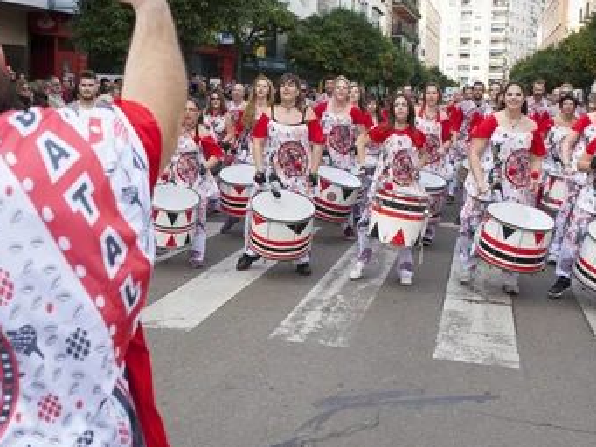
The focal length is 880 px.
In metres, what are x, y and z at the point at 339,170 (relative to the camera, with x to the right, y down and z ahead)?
(0.52, -0.67, 11.10)

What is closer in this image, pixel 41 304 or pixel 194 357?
pixel 41 304

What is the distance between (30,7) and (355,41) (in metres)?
19.8

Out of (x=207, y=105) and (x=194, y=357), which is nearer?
(x=194, y=357)

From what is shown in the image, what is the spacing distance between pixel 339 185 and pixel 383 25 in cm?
6657

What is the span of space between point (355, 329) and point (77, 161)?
5.67 metres

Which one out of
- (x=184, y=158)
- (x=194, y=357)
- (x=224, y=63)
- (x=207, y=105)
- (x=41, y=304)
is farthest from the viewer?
(x=224, y=63)

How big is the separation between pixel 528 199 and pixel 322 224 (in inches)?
185

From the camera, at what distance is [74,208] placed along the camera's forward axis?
139 cm

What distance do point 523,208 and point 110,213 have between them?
292 inches

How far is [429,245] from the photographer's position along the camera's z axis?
36.9 feet

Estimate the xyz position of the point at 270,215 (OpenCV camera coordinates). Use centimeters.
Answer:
(-27, -8, 847)

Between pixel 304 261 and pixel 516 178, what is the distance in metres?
2.27

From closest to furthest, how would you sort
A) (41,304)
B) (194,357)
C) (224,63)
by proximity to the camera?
(41,304), (194,357), (224,63)

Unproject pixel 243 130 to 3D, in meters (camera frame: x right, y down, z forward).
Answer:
(-0.76, -1.32, 12.40)

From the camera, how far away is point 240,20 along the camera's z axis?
21454mm

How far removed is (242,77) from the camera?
36665 millimetres

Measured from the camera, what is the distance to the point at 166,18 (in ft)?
5.47

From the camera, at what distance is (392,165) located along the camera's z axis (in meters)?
9.22

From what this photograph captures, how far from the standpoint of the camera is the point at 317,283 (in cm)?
869

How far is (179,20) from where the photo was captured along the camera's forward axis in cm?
1999

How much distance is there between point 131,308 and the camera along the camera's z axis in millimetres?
1508
